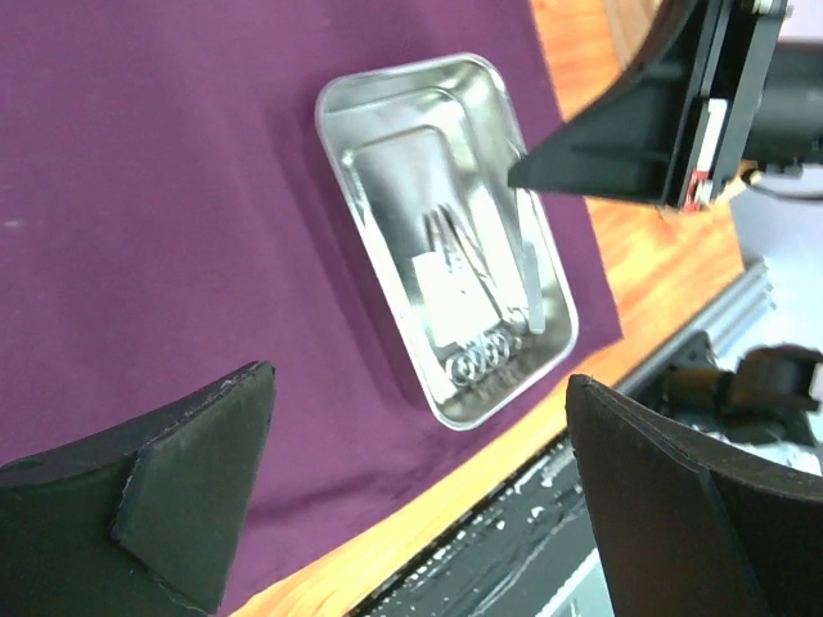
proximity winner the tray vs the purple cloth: The purple cloth
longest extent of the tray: 24.0 cm
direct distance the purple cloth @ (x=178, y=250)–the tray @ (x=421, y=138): 19.5 cm
